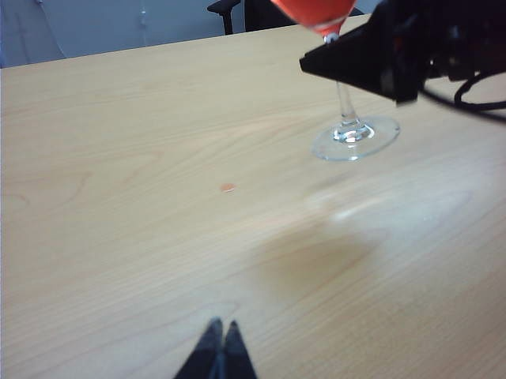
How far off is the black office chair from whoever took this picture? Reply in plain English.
Measured from the camera, the black office chair is 1650 mm away.
